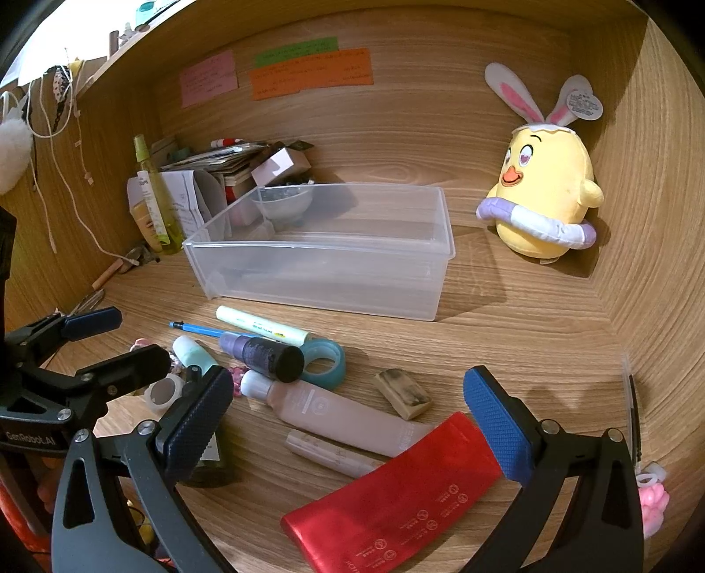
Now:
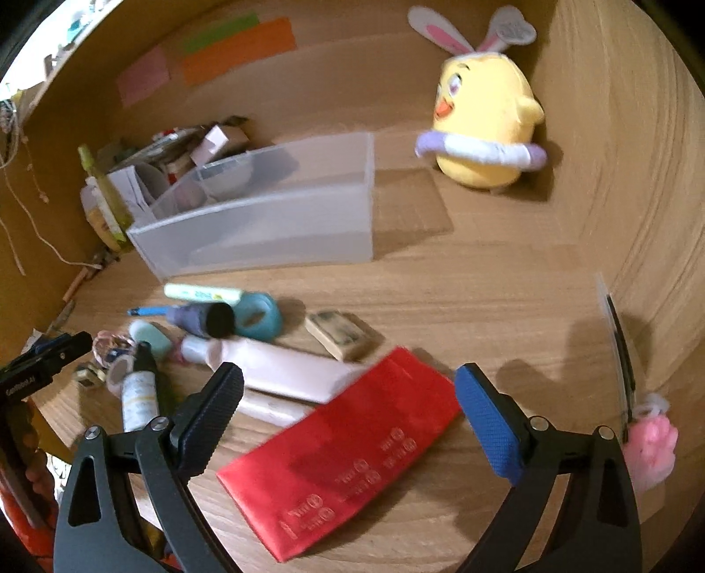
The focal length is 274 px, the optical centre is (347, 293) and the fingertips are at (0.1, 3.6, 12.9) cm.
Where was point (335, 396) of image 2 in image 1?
[402, 452]
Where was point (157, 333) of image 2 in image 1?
[207, 356]
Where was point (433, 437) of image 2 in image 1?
[480, 492]
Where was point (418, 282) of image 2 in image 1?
[473, 349]
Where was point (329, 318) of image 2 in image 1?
[397, 376]
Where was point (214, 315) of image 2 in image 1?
[287, 360]
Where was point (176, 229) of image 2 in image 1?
[236, 252]
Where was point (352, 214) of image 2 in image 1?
[423, 276]
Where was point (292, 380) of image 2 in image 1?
[360, 432]
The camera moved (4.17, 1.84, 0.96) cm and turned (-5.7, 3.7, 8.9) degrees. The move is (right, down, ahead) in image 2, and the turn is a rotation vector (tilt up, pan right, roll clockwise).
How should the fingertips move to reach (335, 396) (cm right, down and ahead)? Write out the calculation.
In image 1: (402, 452)
Lens distortion: too large to triangulate
Estimated depth ≈ 13.5 cm
Right of the camera ≈ -0.6 cm
Down from the camera ≈ 5.4 cm
From the fingertips = (right, down, depth) - fingertips = (-0.6, 5.4, 13.5) - (0.1, 3.6, 12.9) = (-0.7, 1.8, 0.6) cm
If I closed now, would that point be between the fingertips? no
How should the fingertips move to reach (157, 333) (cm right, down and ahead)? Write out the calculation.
In image 1: (207, 356)
Lens distortion: too large to triangulate
Estimated depth ≈ 20.0 cm
Right of the camera ≈ -17.0 cm
Down from the camera ≈ 3.6 cm
From the fingertips = (right, down, depth) - fingertips = (-17.0, 3.6, 20.0) - (0.1, 3.6, 12.9) = (-17.1, 0.0, 7.1) cm
If I closed now, would that point be between the fingertips? no
